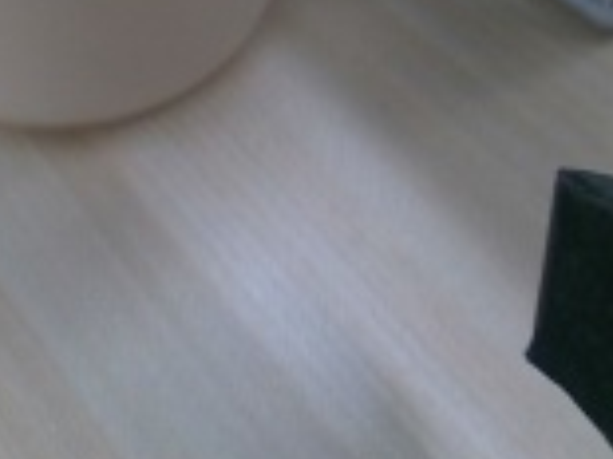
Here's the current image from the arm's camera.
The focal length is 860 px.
<question>how about the spot at column 85, row 306, is it farther than 0.09 metres from the camera</question>
<answer>yep</answer>
<question>If you stretched a string from the spot at column 85, row 306 straight to the spot at column 512, row 207, how long would it be, in meters?</question>
<answer>roughly 0.076 metres</answer>
<question>Depth to the spot at column 9, row 401, please. In meters, please.</question>
<answer>roughly 0.132 metres</answer>
<question>In this picture, how far from the camera is the spot at column 583, row 346, in meters?</question>
<answer>roughly 0.098 metres</answer>
<question>Camera distance of the spot at column 425, row 409, in meters?</question>
<answer>roughly 0.142 metres</answer>
